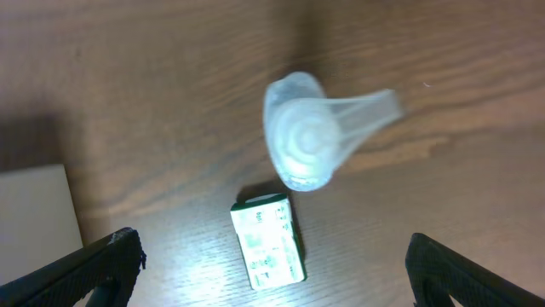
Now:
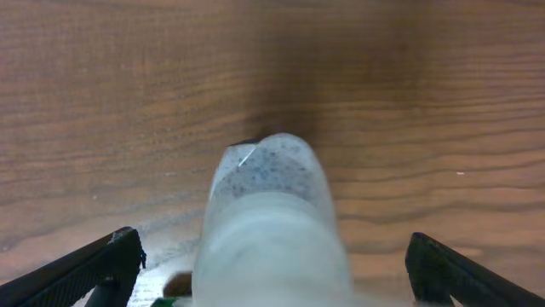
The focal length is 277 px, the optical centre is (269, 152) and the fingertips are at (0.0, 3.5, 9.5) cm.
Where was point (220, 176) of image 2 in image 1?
[268, 102]
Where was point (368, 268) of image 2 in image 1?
[369, 162]
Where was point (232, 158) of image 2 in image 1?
[270, 89]
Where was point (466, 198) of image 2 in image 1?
[433, 102]
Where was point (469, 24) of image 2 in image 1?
out of view
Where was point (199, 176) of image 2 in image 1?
[245, 120]
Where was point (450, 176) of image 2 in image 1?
[420, 88]
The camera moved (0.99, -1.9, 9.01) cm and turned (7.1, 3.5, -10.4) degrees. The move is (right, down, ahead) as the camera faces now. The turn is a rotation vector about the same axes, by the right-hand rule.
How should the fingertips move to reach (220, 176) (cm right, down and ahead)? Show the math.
In image 1: (268, 102)
Lens distortion: small
Corrected for the turn = (268, 102) rotated by (-7.1, -3.5, 10.4) degrees = (257, 136)
Shift in y = 136 - 176 = -40 px
Pixels from centre = 136 - 152 = -16 px
Depth = (focal length * move down - pixels from centre * move ahead) / shift = (277 * (-1.9) - (-16) * 9.01) / (-40) = (-526.3 - (-144.16)) / (-40) = -382.14 / (-40) = 9.6 cm
Right of the camera = (x - centre x) * depth / focal length = (220 - 269) * 9.6 / 277 = -1.7 cm
Down from the camera = (y - centre y) * depth / focal length = (176 - 152) * 9.6 / 277 = 0.8 cm
Offset = (right, down, depth) - fingertips = (-1.7, 0.8, 9.6) - (0.0, 3.5, 9.5) = (-1.7, -2.7, 0.1) cm
Is that point where the fingertips would close? no
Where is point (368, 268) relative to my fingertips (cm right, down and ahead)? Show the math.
In image 1: (369, 162)
Lens distortion: small
Corrected for the turn = (369, 162) rotated by (-7.1, -3.5, 10.4) degrees = (345, 212)
Shift in y = 212 - 268 = -56 px
Pixels from centre = 212 - 152 = 60 px
Depth = (focal length * move down - pixels from centre * move ahead) / shift = (277 * (-1.9) - 60 * 9.01) / (-56) = (-526.3 - 540.6) / (-56) = -1066.9 / (-56) = 19.1 cm
Right of the camera = (x - centre x) * depth / focal length = (368 - 269) * 19.1 / 277 = 6.8 cm
Down from the camera = (y - centre y) * depth / focal length = (268 - 152) * 19.1 / 277 = 8.0 cm
Offset = (right, down, depth) - fingertips = (6.8, 8.0, 19.1) - (0.0, 3.5, 9.5) = (6.8, 4.5, 9.6) cm
Is that point where the fingertips would close? no
